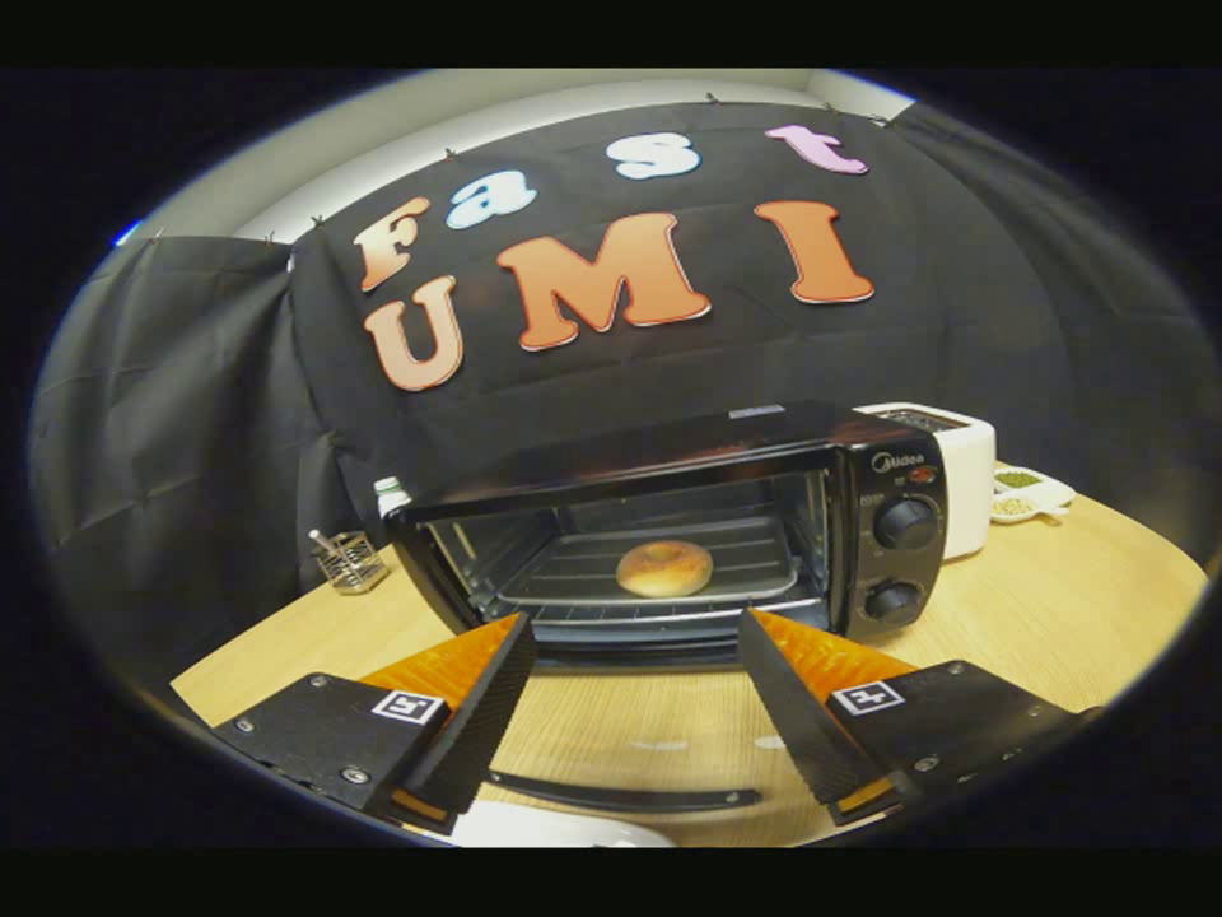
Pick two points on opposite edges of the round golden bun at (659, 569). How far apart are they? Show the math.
True size ≈ 7.3 cm
Edges: (616, 569), (712, 569)
Size in pixels = 712 − 616 = 96 px
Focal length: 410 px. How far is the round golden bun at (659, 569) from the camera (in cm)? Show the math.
Distance from the camera = focal length × true size ÷ size in pixels = 410 × 7.3 ÷ 96 = 31.2 cm
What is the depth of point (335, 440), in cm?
94.2
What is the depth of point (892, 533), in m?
0.181
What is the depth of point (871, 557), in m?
0.192
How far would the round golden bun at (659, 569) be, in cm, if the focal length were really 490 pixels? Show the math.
Distance from the camera = focal length × true size ÷ size in pixels = 490 × 7.3 ÷ 96 = 37.3 cm
